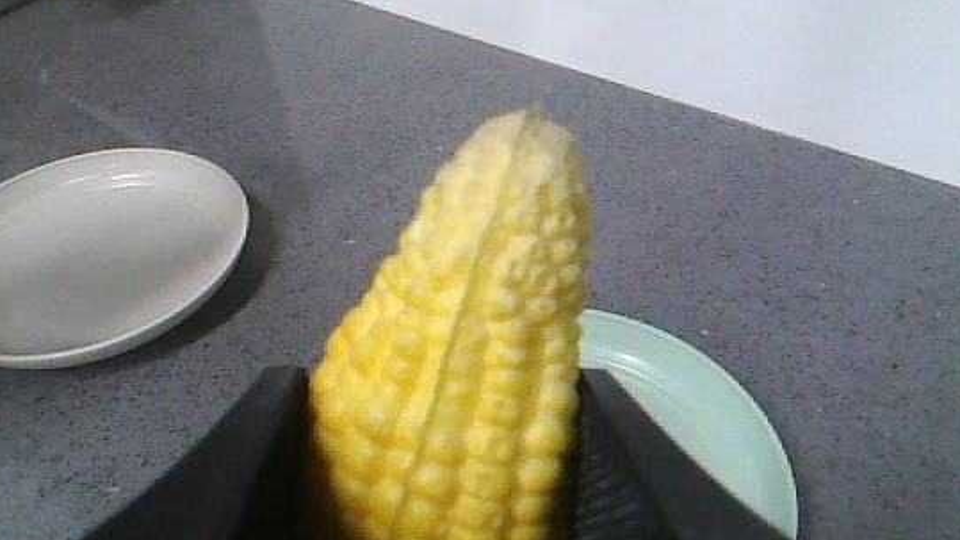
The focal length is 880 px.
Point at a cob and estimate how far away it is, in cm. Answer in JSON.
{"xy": [433, 535], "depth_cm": 9.7}
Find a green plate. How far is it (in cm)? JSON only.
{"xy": [686, 392], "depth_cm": 43.3}
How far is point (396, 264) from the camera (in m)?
0.106
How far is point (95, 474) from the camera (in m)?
0.441
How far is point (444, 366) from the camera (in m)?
0.098
